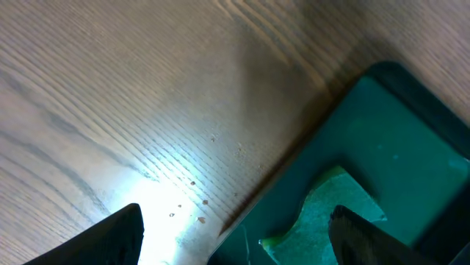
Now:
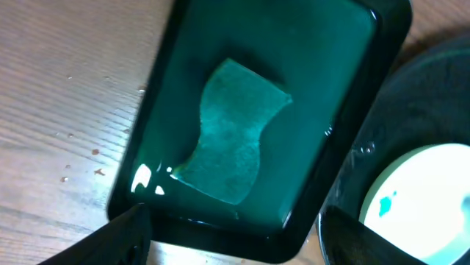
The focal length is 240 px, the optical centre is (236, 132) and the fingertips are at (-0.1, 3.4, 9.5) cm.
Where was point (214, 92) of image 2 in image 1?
[324, 191]
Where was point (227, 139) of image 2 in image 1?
[321, 233]
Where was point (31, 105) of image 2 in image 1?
[178, 152]
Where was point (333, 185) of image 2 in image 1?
out of view
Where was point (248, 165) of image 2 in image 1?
[330, 261]
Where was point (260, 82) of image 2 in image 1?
[364, 197]
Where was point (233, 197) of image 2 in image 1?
out of view
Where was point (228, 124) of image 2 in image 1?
[325, 221]
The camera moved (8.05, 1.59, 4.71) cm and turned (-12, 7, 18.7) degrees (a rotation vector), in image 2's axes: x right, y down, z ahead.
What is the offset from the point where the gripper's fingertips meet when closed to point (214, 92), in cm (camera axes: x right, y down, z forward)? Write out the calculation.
Match in image 1: (324, 191)
Lens distortion: small
With the camera's turn undone = (324, 191) rotated by (12, -7, -18.7) degrees = (297, 114)
Disparity in x = 297 - 214 = 83 px
Pixels from centre = 297 - 236 = 61 px
Depth = (focal length * move right - pixels from centre * move ahead) / disparity = (240 * 8.05 - 61 * 4.71) / 83 = (1932 - 287.31) / 83 = 1644.69 / 83 = 19.8 cm
Right of the camera = (x - centre x) * depth / focal length = (214 - 236) * 19.8 / 240 = -1.8 cm
Down from the camera = (y - centre y) * depth / focal length = (92 - 132) * 19.8 / 240 = -3.3 cm
Offset = (right, down, depth) - fingertips = (-1.8, -3.3, 19.8) - (-0.1, 3.4, 9.5) = (-1.7, -6.7, 10.3) cm
Would closing now pinch that exact spot? no
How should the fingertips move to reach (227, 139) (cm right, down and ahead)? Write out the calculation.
Match in image 1: (321, 233)
Lens distortion: small
With the camera's turn undone = (321, 233) rotated by (12, -7, -18.7) degrees = (304, 151)
Disparity in x = 304 - 227 = 77 px
Pixels from centre = 304 - 236 = 68 px
Depth = (focal length * move right - pixels from centre * move ahead) / disparity = (240 * 8.05 - 68 * 4.71) / 77 = (1932 - 320.28) / 77 = 1611.72 / 77 = 20.9 cm
Right of the camera: about -0.9 cm
Down from the camera: about 0.5 cm
Offset = (right, down, depth) - fingertips = (-0.9, 0.5, 20.9) - (-0.1, 3.4, 9.5) = (-0.8, -2.9, 11.4) cm
Would closing now pinch that exact spot? no
